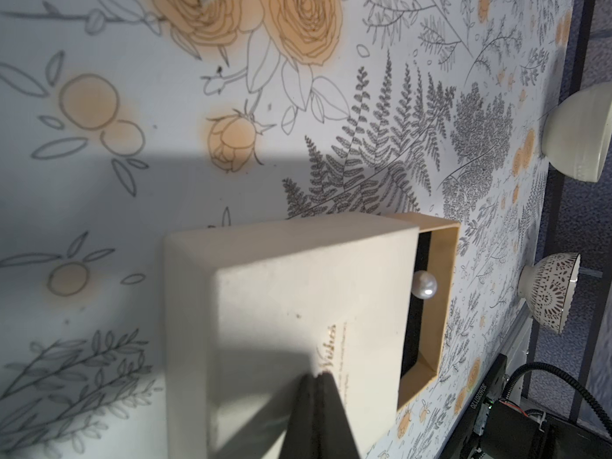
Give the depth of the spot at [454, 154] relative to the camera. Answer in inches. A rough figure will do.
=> about 9 inches
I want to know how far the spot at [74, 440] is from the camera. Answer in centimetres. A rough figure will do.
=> about 9 centimetres
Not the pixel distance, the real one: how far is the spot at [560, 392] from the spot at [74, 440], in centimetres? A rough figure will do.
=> about 83 centimetres
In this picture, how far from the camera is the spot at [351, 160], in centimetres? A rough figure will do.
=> about 14 centimetres
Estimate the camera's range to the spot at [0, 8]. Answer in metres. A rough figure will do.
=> about 0.06 metres
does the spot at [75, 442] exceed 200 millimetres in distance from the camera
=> no
